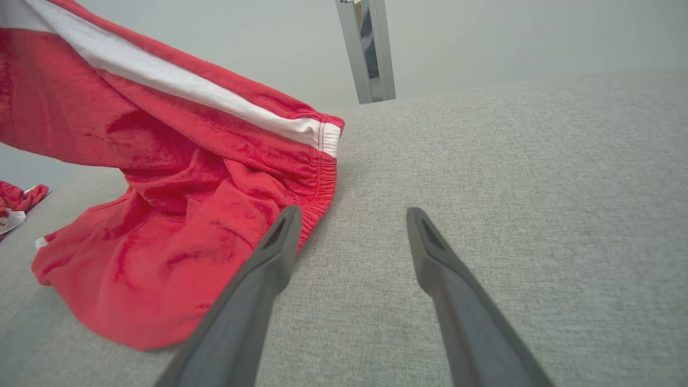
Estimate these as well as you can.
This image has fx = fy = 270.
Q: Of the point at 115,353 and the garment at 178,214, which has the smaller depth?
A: the point at 115,353
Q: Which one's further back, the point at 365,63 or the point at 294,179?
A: the point at 365,63
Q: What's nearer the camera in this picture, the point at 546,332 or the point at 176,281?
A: the point at 546,332
